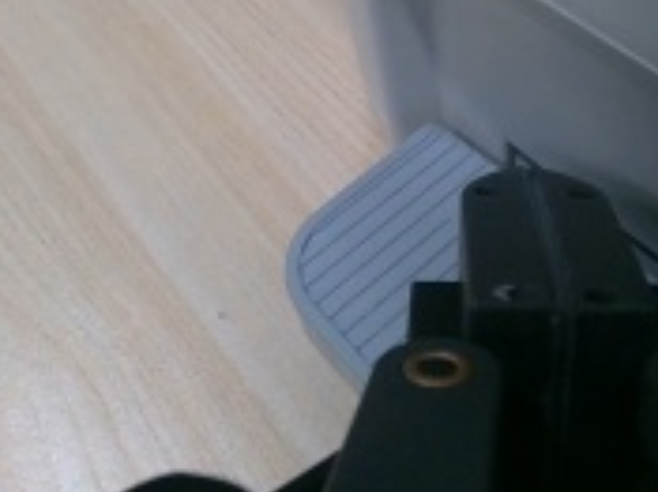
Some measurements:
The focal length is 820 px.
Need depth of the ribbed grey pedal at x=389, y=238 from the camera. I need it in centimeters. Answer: 10.5
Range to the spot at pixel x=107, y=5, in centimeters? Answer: 19.9
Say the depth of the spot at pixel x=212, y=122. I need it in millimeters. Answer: 175
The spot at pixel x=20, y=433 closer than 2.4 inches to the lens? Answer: no
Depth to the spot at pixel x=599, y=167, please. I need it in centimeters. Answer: 9.4
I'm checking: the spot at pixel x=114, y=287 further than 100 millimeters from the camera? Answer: yes
